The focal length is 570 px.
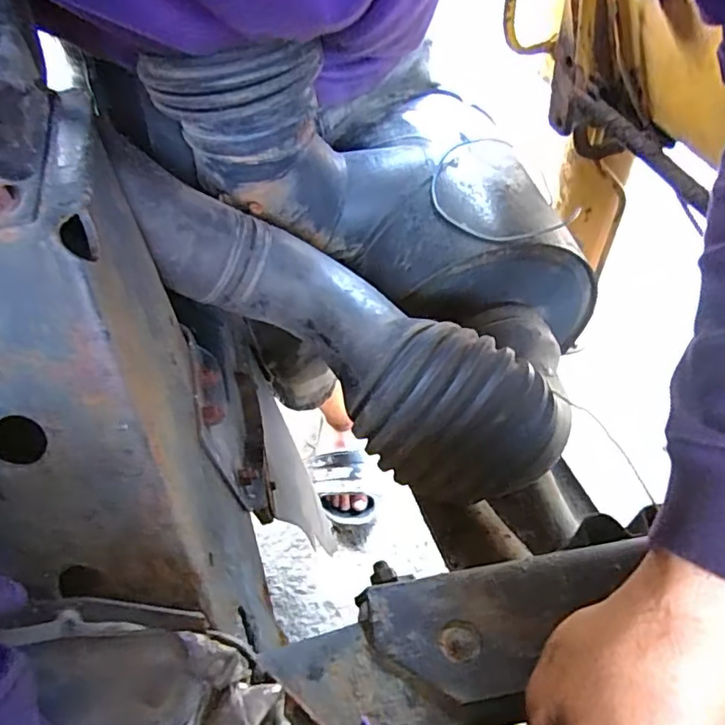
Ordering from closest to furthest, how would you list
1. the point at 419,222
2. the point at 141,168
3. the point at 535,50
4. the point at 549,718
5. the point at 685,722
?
the point at 685,722, the point at 549,718, the point at 141,168, the point at 419,222, the point at 535,50

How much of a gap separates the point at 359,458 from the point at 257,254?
0.65m

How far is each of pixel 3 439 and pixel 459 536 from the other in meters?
0.45

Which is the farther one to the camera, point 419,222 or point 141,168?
point 419,222

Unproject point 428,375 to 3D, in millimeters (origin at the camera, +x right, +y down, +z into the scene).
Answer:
(47, 9, 402)

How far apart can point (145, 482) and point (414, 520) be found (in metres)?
0.78

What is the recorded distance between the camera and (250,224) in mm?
425

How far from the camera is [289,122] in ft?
1.45

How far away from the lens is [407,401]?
0.41 m

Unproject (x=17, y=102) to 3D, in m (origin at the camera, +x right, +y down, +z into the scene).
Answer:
(-0.146, -0.110, 0.238)

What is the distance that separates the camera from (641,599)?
21.8 centimetres

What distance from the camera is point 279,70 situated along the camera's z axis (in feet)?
1.29

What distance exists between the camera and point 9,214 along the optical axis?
0.766ft

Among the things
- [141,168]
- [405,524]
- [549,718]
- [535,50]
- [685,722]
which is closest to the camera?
[685,722]

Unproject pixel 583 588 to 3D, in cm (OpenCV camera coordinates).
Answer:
(12.4, 12.7, 31.7)

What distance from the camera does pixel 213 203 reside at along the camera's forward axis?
0.41 m

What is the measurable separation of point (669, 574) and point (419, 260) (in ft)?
1.08

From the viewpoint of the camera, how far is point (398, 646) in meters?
0.31

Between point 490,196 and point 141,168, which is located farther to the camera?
point 490,196

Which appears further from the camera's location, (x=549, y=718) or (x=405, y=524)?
(x=405, y=524)

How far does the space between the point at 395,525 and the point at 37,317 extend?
0.83 meters

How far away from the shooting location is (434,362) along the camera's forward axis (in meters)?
0.40

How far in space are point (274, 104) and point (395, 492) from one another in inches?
29.27
